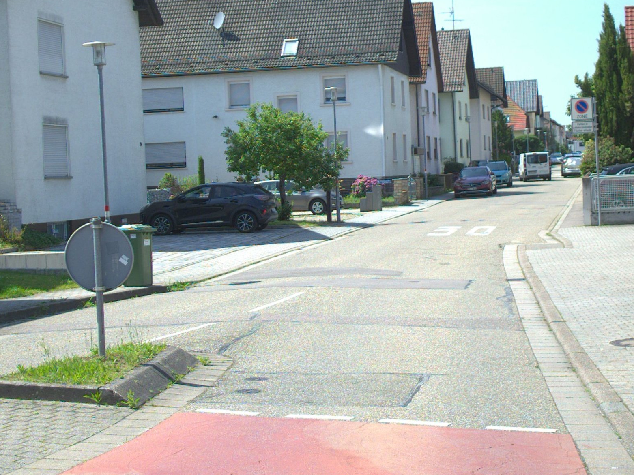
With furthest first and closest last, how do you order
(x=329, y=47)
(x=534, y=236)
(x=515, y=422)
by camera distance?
(x=329, y=47) > (x=534, y=236) > (x=515, y=422)

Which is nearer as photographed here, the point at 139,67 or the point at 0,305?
the point at 0,305

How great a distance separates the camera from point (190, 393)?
37.3 ft

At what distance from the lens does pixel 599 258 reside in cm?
2719

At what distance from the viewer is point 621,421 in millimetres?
9871

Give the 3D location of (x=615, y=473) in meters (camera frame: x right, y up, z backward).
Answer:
(1.75, -1.37, -8.18)

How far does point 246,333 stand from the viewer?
15241mm

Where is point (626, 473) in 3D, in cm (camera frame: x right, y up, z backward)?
(181, -137, -816)

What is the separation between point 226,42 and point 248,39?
1.09m

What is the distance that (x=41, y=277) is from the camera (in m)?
26.2

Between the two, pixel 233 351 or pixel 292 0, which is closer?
pixel 233 351

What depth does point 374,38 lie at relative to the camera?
68.6 metres

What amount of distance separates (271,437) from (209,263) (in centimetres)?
2131

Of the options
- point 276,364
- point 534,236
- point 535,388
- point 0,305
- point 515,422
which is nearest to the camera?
point 515,422

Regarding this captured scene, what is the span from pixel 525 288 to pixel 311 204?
32388 mm

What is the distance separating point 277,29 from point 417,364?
193 feet

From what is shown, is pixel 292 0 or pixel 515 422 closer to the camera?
pixel 515 422

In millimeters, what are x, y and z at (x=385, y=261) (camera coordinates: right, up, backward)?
(1400, -480, -28182)

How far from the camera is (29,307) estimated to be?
20388 millimetres

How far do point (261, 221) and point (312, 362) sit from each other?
91.2ft

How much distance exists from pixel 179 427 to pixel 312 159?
35121mm

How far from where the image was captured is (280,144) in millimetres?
44555

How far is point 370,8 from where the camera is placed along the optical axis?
70.3 m
